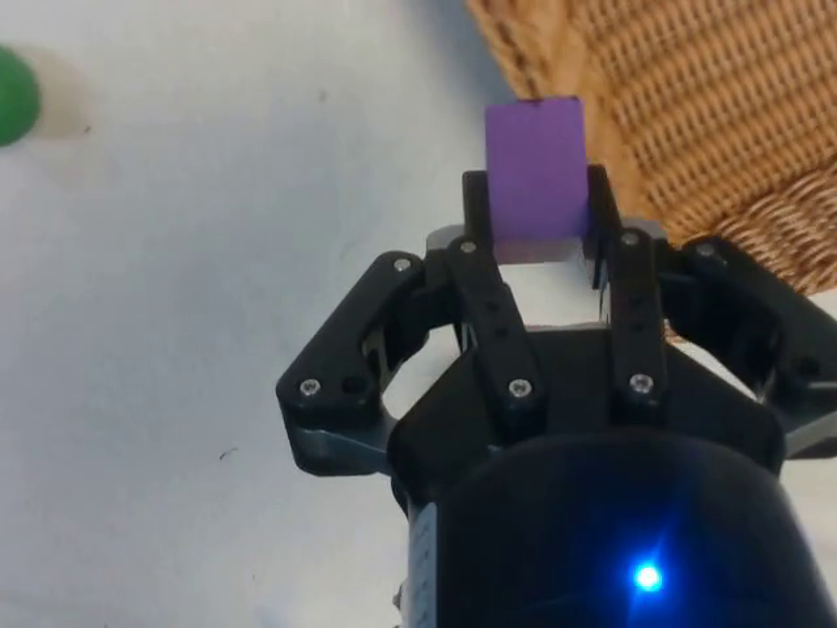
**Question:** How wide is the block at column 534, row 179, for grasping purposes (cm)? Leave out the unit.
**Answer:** 2.5

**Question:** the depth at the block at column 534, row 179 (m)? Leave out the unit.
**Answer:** 0.201

